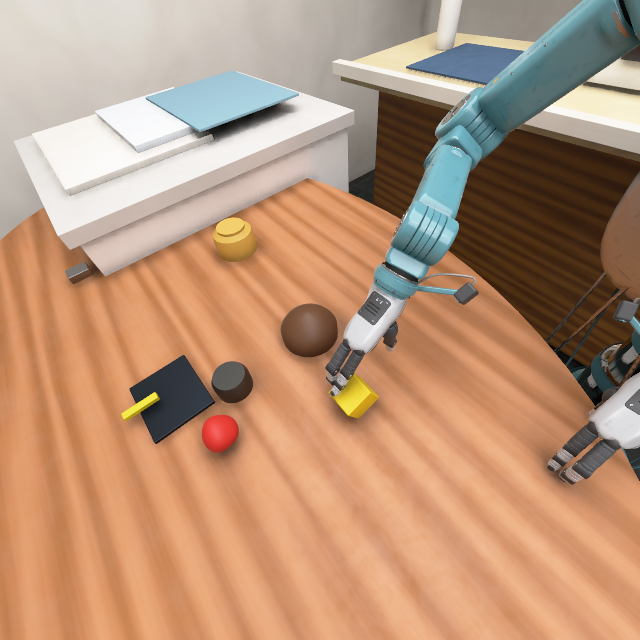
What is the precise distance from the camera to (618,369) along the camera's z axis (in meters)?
0.611

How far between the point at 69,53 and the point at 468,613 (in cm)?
190.5

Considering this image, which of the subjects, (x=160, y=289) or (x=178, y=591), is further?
(x=160, y=289)

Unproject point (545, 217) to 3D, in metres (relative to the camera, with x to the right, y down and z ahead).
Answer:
(0.790, -0.359, 1.129)

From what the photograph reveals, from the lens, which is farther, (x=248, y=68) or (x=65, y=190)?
(x=248, y=68)

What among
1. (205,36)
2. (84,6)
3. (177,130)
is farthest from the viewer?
(205,36)

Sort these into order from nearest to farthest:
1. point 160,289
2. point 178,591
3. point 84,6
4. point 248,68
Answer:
point 178,591
point 160,289
point 84,6
point 248,68

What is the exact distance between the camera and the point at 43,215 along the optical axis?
3.343 ft

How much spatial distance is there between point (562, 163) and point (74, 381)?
1.422 m

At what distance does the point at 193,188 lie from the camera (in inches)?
31.81

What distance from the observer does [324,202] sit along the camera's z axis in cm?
93.1

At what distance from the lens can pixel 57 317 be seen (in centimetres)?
72.9

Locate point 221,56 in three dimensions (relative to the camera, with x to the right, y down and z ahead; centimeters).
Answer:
(-45.7, -122.4, 149.6)

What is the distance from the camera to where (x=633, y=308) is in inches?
16.38

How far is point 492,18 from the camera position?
1804mm

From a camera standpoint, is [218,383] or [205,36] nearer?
[218,383]

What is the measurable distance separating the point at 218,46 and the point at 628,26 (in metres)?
1.650

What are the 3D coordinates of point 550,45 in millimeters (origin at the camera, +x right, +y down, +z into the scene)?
(289, -345, 404)

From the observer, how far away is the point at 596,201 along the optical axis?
990 mm

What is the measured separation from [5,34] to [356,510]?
1758 mm

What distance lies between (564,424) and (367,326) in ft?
1.134

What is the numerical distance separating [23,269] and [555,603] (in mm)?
1247

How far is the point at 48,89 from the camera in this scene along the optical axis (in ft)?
3.969
